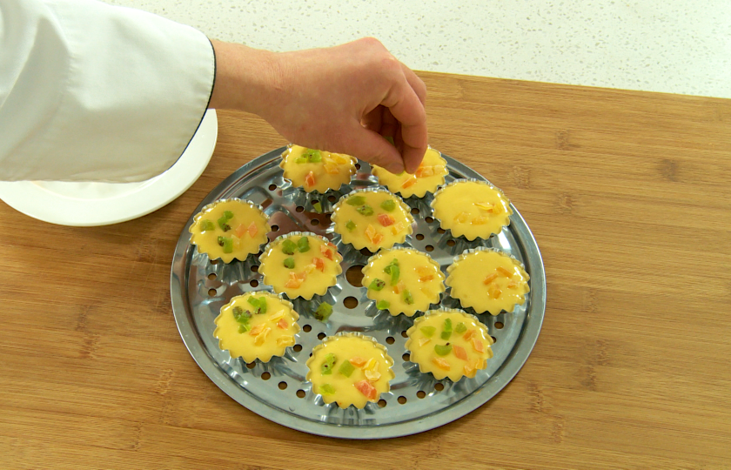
**Hey, which is nearer the camera, the yellow custard filling near <449, 344> or the spot at <605, 156>?**
the yellow custard filling near <449, 344>

**How far away does the perforated metal tray sit from the point where this was shot?**
0.65 metres

**Quick sanity check: the spot at <392, 184> more than 0.4 metres out from the camera? Yes or no?**
yes

**Give me the range from the camera to the spot at <164, 281>.**
0.66 metres

**In three-dimensional space, how far apart are the perforated metal tray near <348, 314> and the yellow custard filling near <449, 344>?**
0.09 metres

**Tell me how far into the scene the spot at <195, 203> sits, measured from the camera.**
0.70 metres

